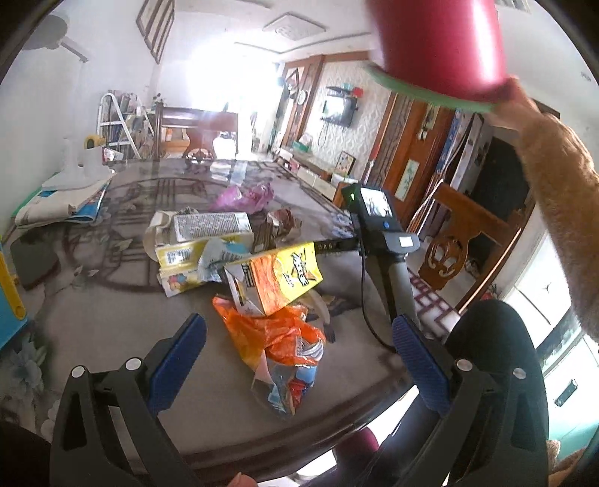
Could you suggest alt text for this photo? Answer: Dark gripper jaws with blue pads face a heap of crumpled wrappers on a dining table.
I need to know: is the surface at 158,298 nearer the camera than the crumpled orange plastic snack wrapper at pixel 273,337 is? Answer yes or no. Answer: No.
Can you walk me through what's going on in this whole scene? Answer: A table in a bright home holds a pile of colourful crumpled wrappers, with a gripper's blue-padded jaws in front and a handheld device with a small screen nearby. On the right, an arm in a fuzzy brown sleeve holds up a red object with a green rim. Carved wooden chairs stand around the table, and a wall-mounted screen and wooden door frames are visible further back.
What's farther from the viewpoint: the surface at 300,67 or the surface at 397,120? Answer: surface at 300,67
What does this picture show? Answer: It shows a gripper's view of a table littered with crumpled packaging in a home, while someone's arm holds up a red and green object on the right.
